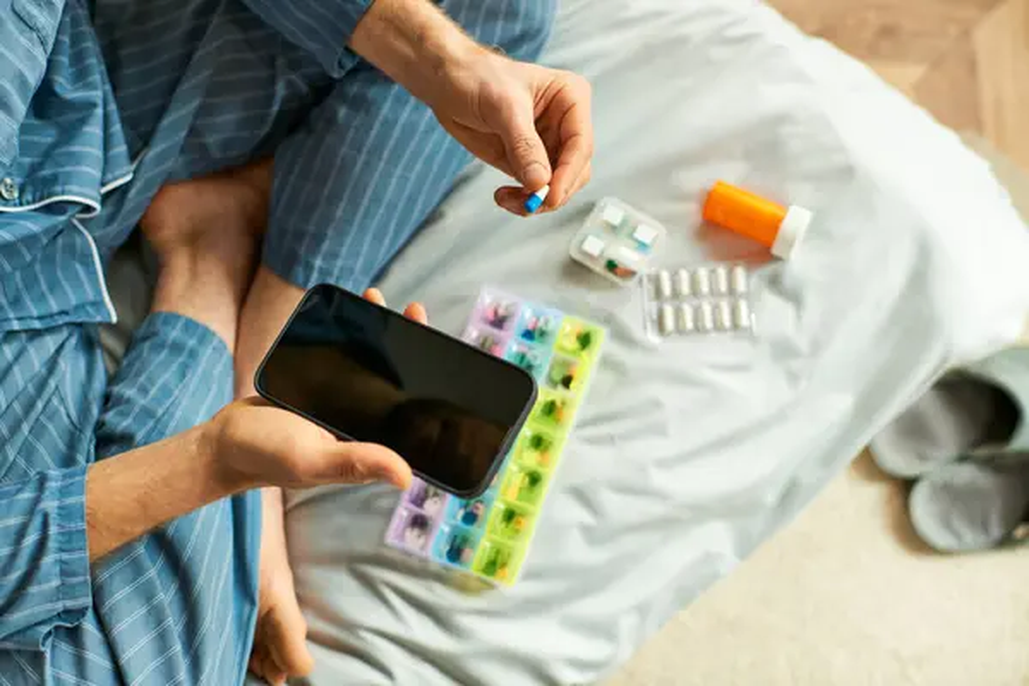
Q1. Width of the smartphone seen at (398, 388) please. Reply in plain English.
A1. The real width of the smartphone seen at (398, 388) is roughly 7.2 centimeters.

Q2. So which is larger, the pill bottle seen at (757, 218) or else the smartphone seen at (398, 388)? Reply in plain English.
A2. Physically, out of the smartphone seen at (398, 388) and the pill bottle seen at (757, 218), the larger is the smartphone.

